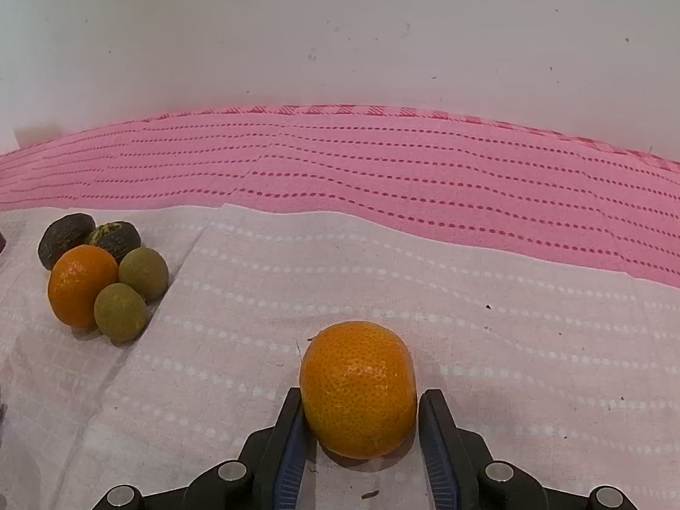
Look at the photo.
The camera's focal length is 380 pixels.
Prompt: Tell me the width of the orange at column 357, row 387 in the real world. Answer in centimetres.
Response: 3.4cm

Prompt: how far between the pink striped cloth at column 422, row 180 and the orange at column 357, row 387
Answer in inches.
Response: 6.1in

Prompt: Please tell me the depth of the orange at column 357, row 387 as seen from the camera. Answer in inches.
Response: 4.0in

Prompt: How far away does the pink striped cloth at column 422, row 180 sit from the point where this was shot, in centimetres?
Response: 21.9cm

